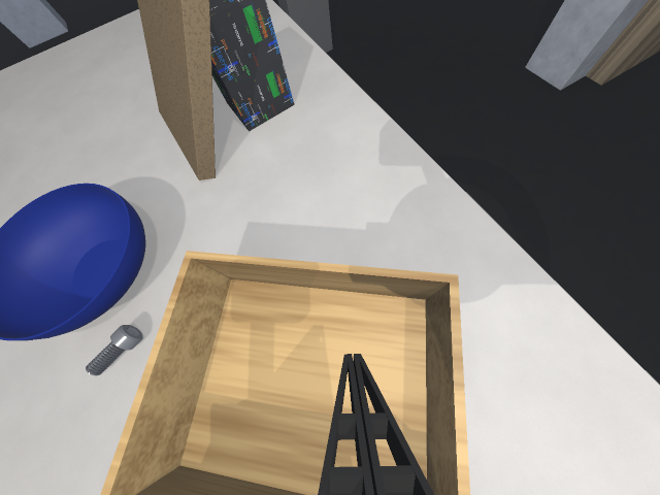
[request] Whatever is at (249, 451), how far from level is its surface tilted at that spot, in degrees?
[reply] 0 deg
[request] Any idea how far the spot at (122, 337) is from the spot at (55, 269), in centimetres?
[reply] 11.1 cm
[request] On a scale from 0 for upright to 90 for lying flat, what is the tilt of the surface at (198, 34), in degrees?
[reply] 0 deg
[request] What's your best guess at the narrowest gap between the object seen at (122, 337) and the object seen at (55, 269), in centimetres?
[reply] 1.5 cm
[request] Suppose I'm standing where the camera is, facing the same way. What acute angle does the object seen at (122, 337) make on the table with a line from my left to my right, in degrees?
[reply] 49 deg
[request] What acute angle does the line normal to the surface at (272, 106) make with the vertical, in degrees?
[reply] 90 deg
